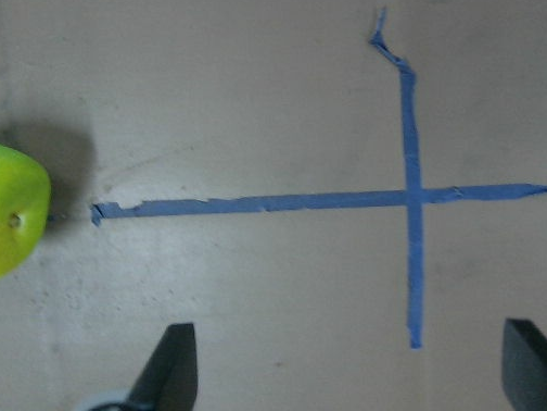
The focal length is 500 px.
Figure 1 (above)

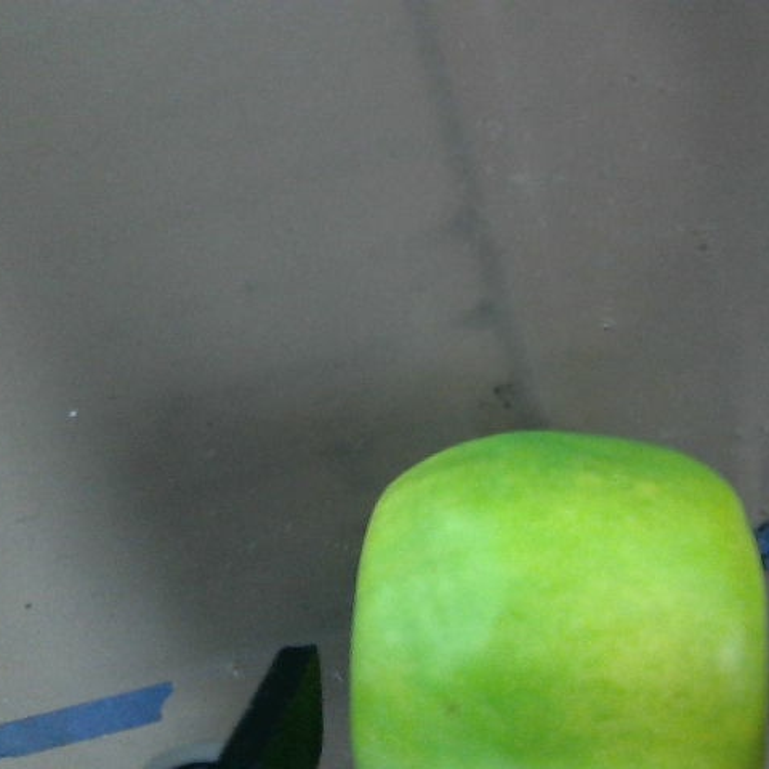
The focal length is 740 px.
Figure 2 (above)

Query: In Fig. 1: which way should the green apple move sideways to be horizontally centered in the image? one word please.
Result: right
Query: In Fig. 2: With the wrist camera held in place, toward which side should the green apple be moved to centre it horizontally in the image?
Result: left
